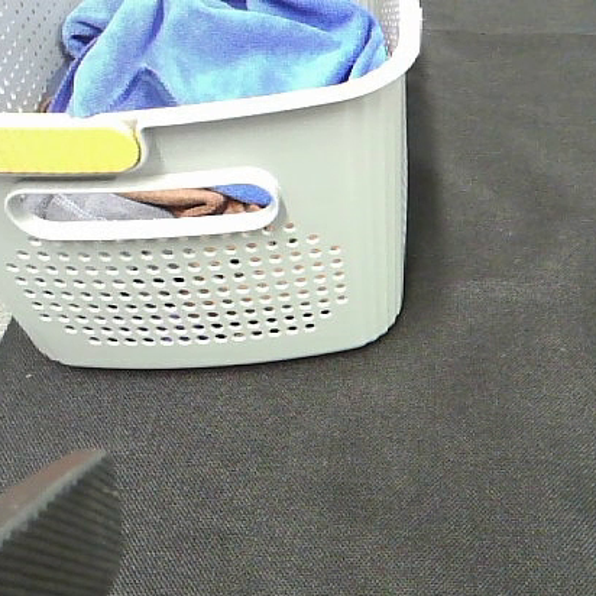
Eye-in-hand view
Query: Quick one: in the image, is the basket at (233, 274) right of the yellow-green plastic strip or left of it?
Result: right
Query: To get the basket at (233, 274) onto the yellow-green plastic strip, is the required image direction down or up?
Result: up
